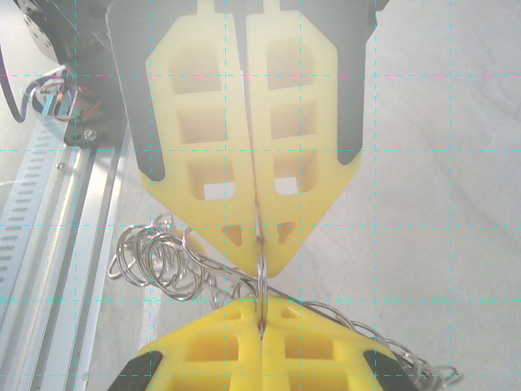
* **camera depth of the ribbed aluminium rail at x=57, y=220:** 338 mm
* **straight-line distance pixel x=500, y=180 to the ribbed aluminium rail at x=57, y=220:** 475 mm
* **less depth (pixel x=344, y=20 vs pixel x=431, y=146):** Pixel x=344, y=20
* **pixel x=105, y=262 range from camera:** 315 mm
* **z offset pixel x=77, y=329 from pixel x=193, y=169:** 211 mm
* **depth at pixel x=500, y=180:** 338 mm
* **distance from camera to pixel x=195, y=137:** 77 mm
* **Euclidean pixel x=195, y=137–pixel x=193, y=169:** 8 mm
